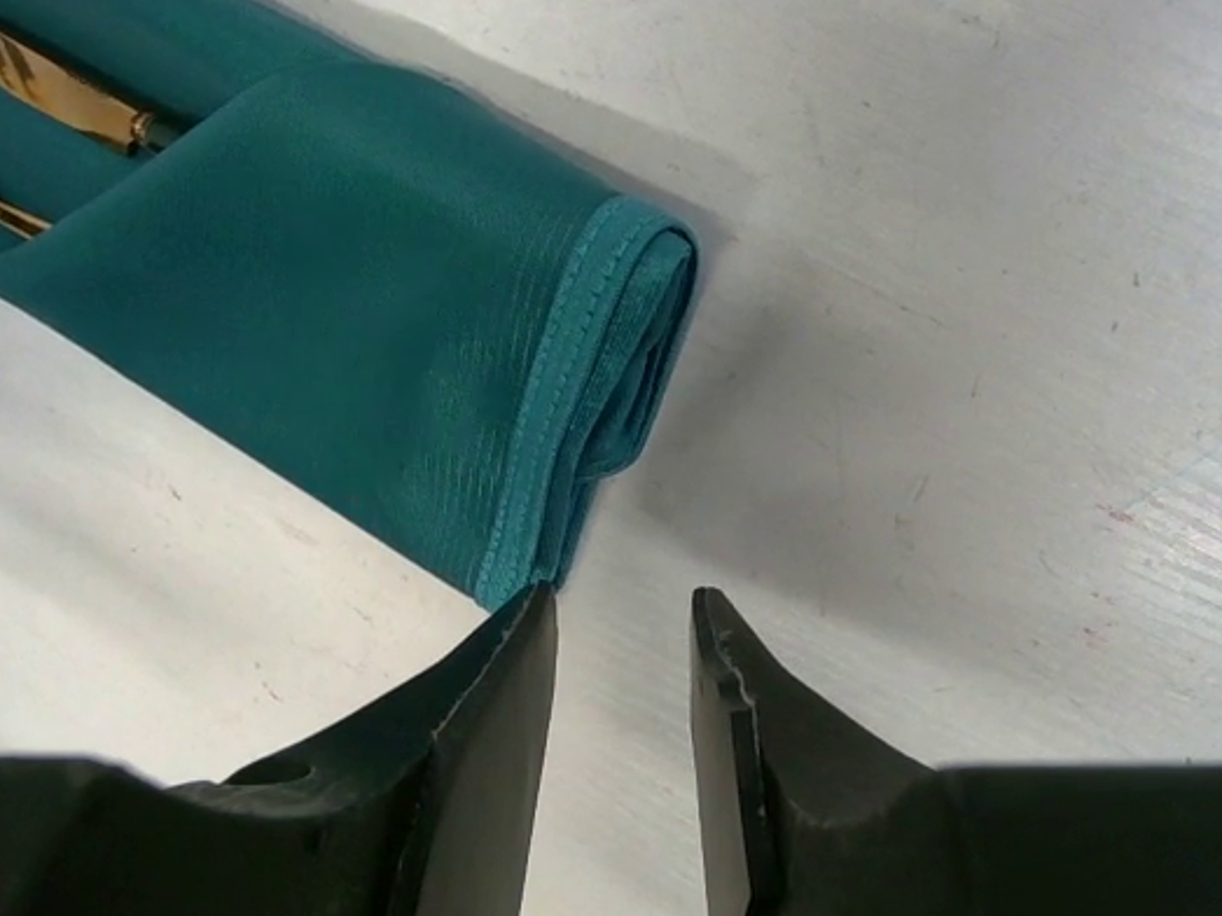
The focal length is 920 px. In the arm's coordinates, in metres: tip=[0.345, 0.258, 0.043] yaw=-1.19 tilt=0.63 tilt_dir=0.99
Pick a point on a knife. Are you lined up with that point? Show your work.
Knife: pixel (29, 80)
Going straight down, the gripper lands at: (684, 544)
Gap right in the image ≈ -0.123 m
Gap up in the image ≈ 0.080 m
Image right, in the arm's axes = (cos(yaw), sin(yaw)) = (cos(-1.19), sin(-1.19)) = (0.372, -0.928)
Image up, in the arm's axes = (-sin(yaw), cos(yaw)) = (0.928, 0.372)
Move = gap right × image right + gap up × image up = -0.123 × (0.372, -0.928) + 0.080 × (0.928, 0.372) = (0.028, 0.144) m
New position = tip + move = (0.345, 0.258) + (0.028, 0.144) = (0.373, 0.402) m
Length of the move = √(0.028² + 0.144²) = 0.147 m
Lined up (within 0.02 m)? 0.147 ≥ 0.02, so no
